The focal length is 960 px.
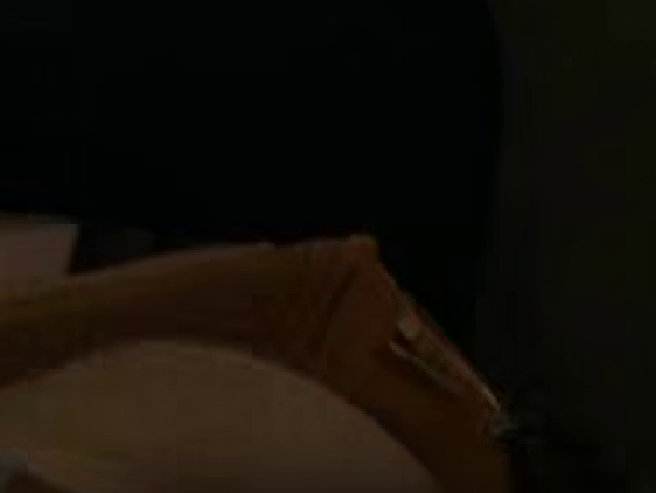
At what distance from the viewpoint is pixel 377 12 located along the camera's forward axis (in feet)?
1.343

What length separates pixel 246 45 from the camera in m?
0.377

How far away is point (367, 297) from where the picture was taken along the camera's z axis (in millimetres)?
416

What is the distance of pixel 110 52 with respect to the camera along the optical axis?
352mm

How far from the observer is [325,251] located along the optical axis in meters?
0.399

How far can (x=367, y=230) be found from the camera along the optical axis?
0.431 metres
